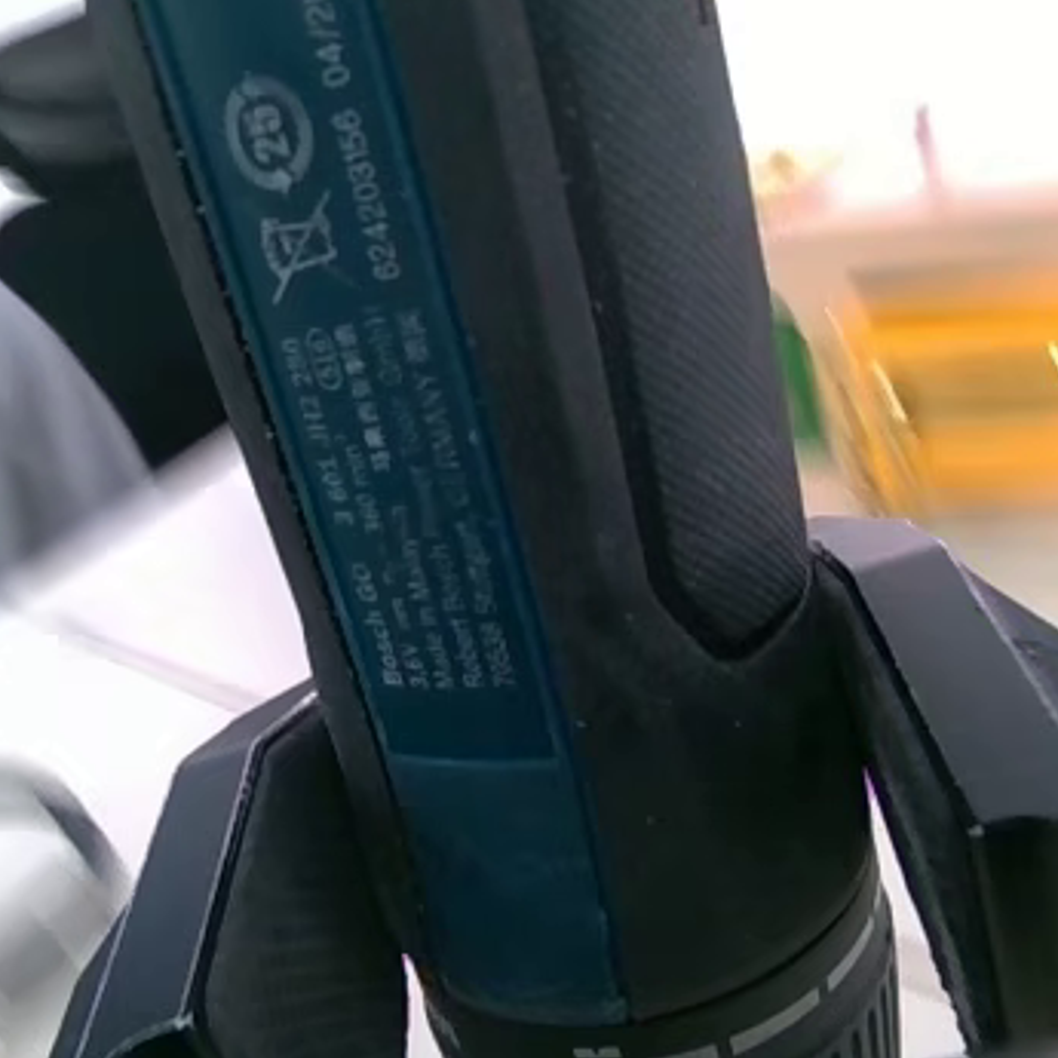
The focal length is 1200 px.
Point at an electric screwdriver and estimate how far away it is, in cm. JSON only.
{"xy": [427, 87], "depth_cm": 5.8}
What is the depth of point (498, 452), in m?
0.063
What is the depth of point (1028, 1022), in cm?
6.1
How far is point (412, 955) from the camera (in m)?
0.084
